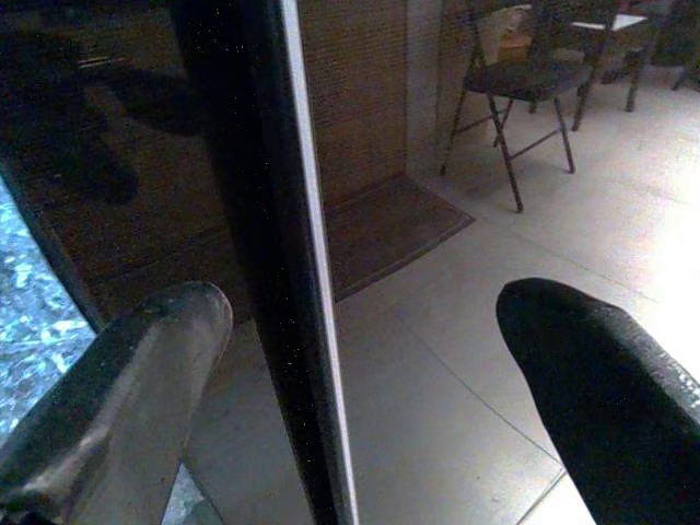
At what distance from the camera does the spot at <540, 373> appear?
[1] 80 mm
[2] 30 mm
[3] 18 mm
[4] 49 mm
[1] 80 mm
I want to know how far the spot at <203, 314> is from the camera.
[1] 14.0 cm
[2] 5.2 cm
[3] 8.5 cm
[3] 8.5 cm
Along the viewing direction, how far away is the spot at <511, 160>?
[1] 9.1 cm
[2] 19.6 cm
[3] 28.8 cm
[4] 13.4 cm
[4] 13.4 cm
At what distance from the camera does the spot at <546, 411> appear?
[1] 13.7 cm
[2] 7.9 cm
[2] 7.9 cm
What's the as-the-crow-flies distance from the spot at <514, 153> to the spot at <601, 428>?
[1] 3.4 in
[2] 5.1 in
[1] 3.4 in
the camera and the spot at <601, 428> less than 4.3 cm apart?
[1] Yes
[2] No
[2] No
